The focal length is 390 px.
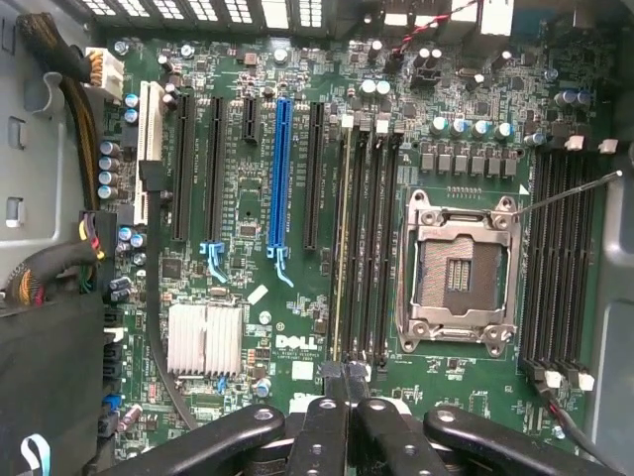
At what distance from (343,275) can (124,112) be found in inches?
6.84

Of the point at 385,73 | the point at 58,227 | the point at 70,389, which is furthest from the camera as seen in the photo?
the point at 385,73

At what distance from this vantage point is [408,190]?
248 mm

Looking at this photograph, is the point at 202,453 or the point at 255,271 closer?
the point at 202,453

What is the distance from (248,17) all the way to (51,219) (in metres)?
0.161

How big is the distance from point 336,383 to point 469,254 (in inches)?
5.89

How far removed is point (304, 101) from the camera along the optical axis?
0.247 metres

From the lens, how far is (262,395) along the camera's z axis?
0.825 feet

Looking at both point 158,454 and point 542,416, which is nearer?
point 158,454

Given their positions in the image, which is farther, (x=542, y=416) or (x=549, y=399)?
(x=542, y=416)

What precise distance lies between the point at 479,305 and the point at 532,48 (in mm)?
167

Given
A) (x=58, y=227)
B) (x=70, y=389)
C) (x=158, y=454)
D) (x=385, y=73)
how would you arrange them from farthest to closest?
(x=385, y=73), (x=58, y=227), (x=70, y=389), (x=158, y=454)

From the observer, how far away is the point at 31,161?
0.653 ft

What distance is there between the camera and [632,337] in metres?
0.226

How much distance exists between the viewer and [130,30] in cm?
24.5

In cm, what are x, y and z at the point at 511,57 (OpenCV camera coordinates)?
(12.1, -11.5, 23.8)

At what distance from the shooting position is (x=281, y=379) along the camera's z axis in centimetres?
25.3

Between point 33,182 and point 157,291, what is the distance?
9.0 cm

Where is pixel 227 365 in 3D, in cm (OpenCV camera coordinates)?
(-5.5, 7.7, 24.3)

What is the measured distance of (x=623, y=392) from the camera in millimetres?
231

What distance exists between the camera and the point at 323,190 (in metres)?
0.248

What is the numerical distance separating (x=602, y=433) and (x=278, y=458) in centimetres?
25.0

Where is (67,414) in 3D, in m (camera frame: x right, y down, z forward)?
(-0.128, 0.088, 0.198)
